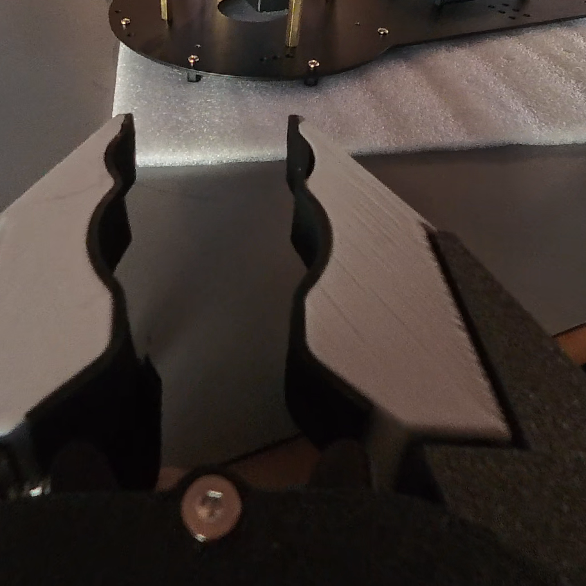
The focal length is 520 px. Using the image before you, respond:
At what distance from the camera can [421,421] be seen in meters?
0.07

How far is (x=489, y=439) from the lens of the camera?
0.07 m

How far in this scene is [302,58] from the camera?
22.9cm

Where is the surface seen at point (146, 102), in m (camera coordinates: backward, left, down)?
(-0.209, 0.064, -0.083)

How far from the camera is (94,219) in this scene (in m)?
0.09

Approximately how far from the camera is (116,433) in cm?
12.9

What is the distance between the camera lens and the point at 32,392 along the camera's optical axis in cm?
6.7

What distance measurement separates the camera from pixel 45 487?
0.07 metres

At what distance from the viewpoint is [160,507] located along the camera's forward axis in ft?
0.18

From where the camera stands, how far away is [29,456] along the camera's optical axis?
0.217ft

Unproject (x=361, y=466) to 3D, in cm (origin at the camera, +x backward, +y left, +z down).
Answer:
(-6.6, -0.7, 1.8)
